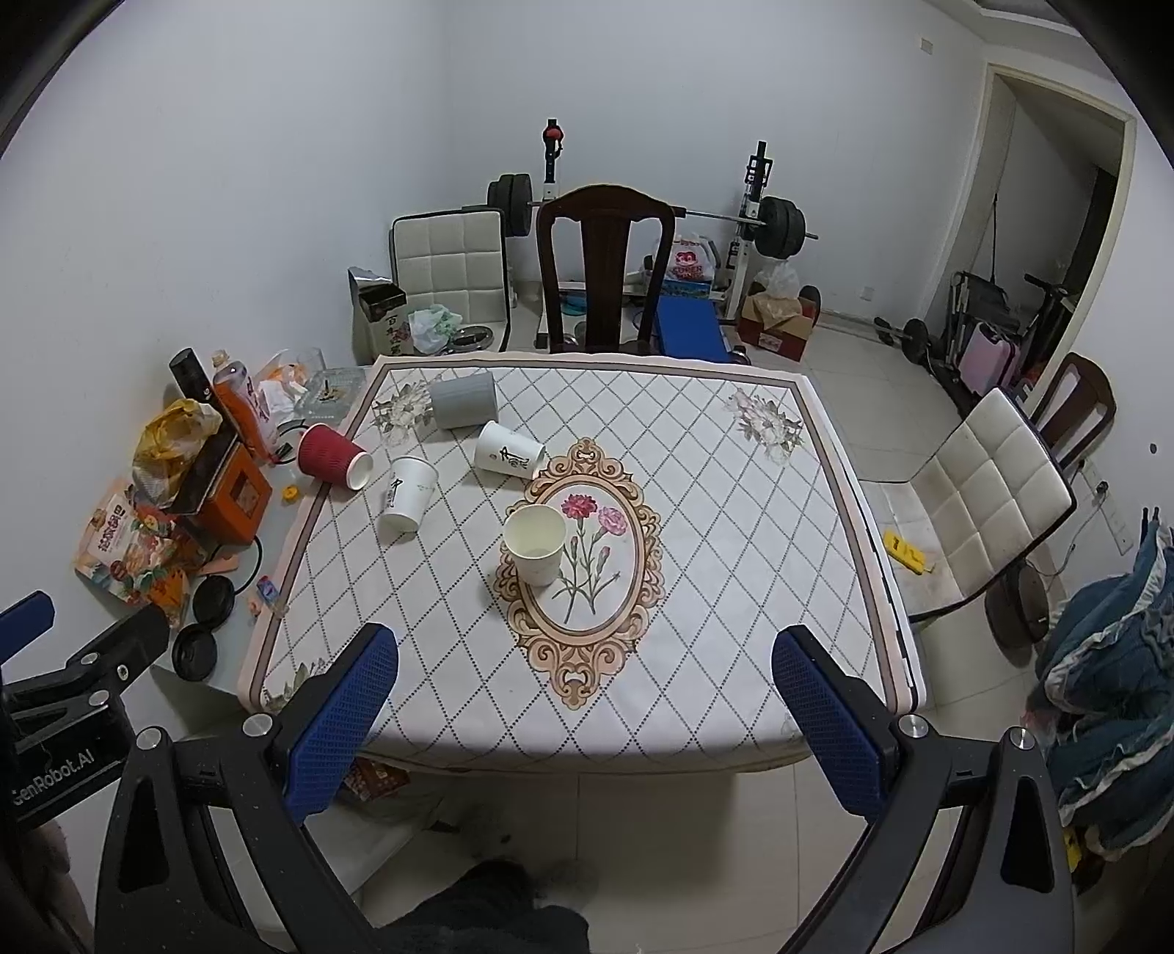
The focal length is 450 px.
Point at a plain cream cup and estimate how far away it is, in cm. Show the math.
Pixel: (536, 545)
Endpoints: (502, 540), (562, 550)
Size in pixels = √((562 − 502)² + (550 − 540)²) = 61 px
True size ≈ 6.8 cm
Distance = focal length × true size ÷ size in pixels = 450 × 6.8 ÷ 61 = 50.2 cm
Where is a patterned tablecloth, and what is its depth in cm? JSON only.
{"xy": [734, 624], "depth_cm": 52.4}
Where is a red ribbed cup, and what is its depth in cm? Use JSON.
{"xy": [334, 456], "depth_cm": 59.8}
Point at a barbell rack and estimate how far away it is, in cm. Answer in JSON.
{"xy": [755, 221], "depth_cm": 175.6}
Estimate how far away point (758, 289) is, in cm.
209.0
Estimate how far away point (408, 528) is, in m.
0.586
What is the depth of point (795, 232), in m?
1.671
